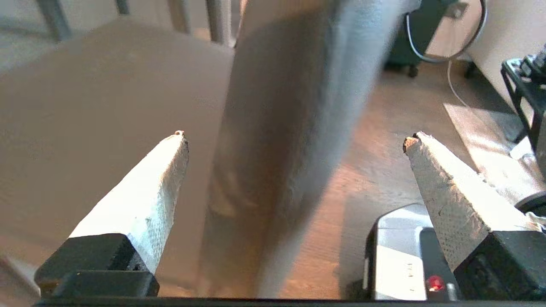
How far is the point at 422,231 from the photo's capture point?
2.267 feet

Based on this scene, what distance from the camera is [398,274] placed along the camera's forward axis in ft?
2.001

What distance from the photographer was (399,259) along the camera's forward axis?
0.634 m
